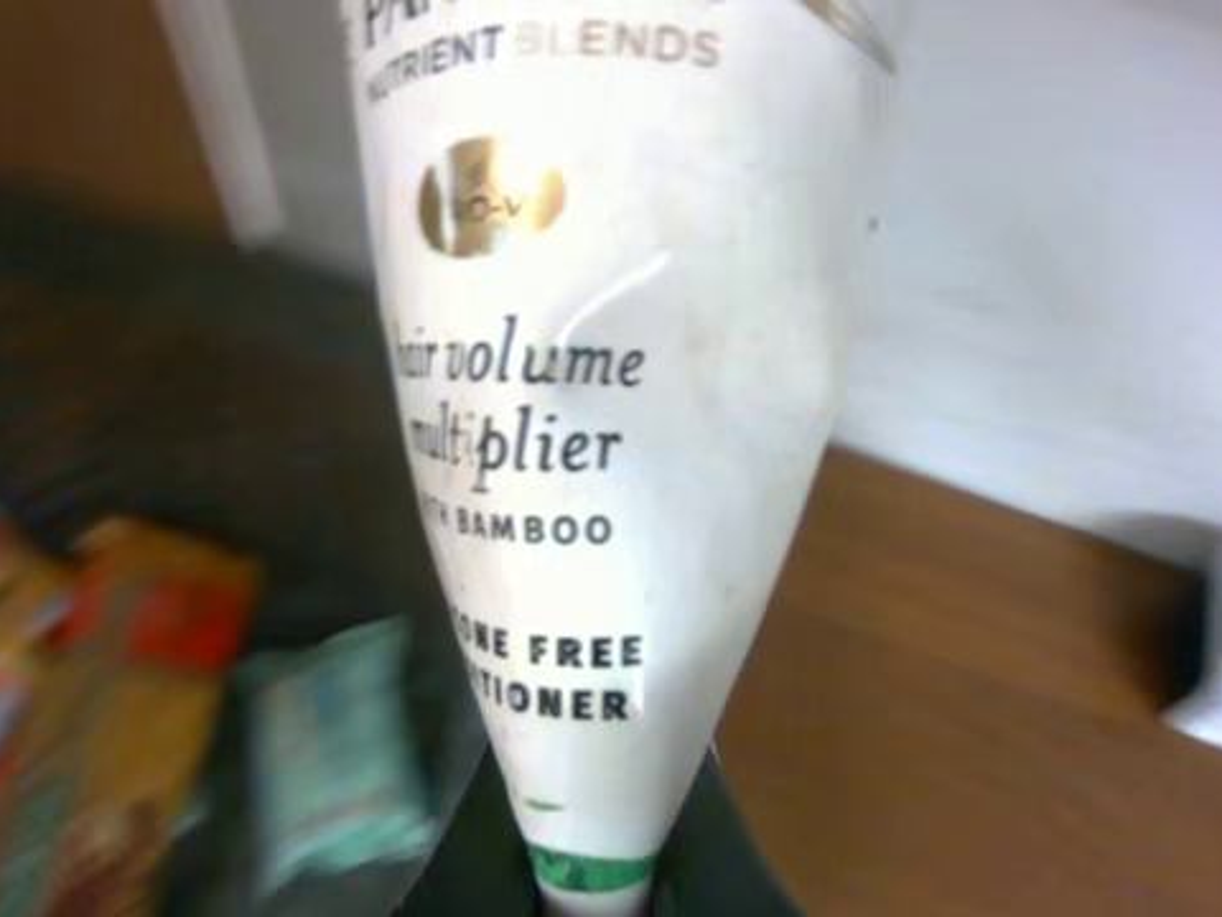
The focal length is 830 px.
Determine the physical width of the small teal packet at (344, 818).
A. 0.08m B. 0.11m C. 0.16m

A

How long would the small teal packet at (344, 818) be if I held it up to a ruler?
A. 0.06m B. 0.11m C. 0.03m

B

Depth to the small teal packet at (344, 818), please.
A. 0.75m B. 0.12m C. 0.40m D. 0.22m

C

